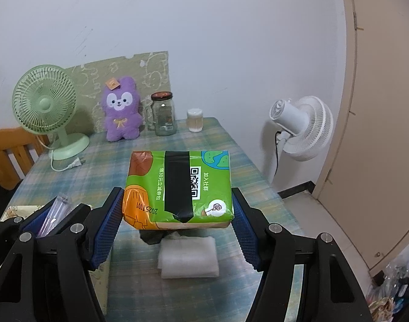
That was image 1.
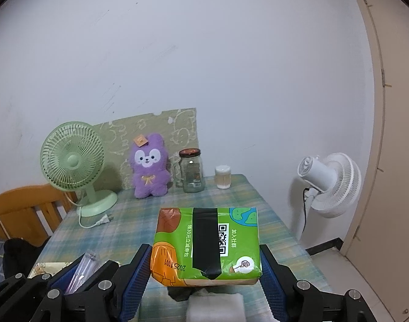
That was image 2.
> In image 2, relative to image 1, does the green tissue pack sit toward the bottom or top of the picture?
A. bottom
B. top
A
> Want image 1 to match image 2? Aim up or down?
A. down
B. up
B
